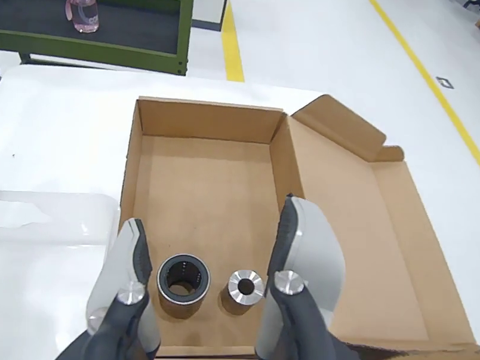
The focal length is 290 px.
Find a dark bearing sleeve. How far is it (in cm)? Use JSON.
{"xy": [183, 280], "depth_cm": 31.4}
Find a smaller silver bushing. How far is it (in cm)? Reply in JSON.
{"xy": [243, 289], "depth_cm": 31.1}
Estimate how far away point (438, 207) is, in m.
1.300
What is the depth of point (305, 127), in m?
0.424
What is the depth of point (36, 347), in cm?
29.3
